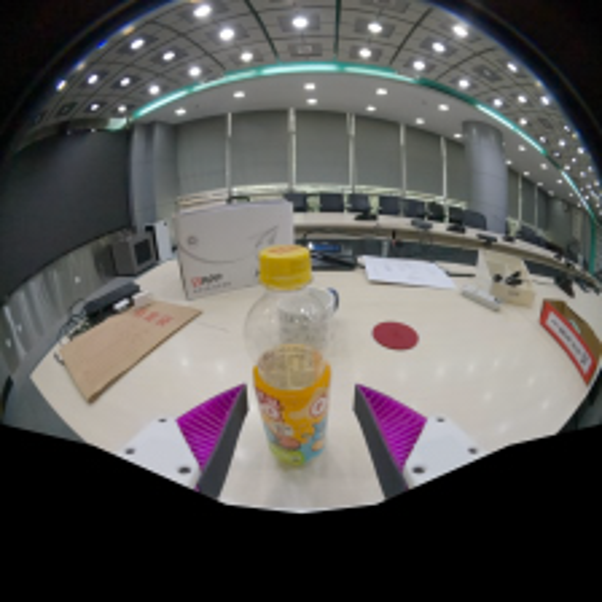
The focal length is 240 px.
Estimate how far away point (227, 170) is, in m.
4.386
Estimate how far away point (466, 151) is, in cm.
306.7
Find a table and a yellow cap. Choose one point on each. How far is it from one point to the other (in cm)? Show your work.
Table: pixel (458, 382), depth ≈ 28.3 cm
Yellow cap: pixel (286, 270), depth ≈ 12.5 cm
Gap across the image ≈ 28.6 cm
Depth gap = 28.3 - 12.5 = 15.8 cm
Straight-line distance = √(gap across the image² + depth gap²) = √(28.6² + 15.8²) = 32.7 cm
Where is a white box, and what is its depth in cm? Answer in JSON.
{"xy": [229, 245], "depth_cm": 56.0}
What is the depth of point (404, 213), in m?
4.753
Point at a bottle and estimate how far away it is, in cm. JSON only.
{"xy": [291, 358], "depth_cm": 13.5}
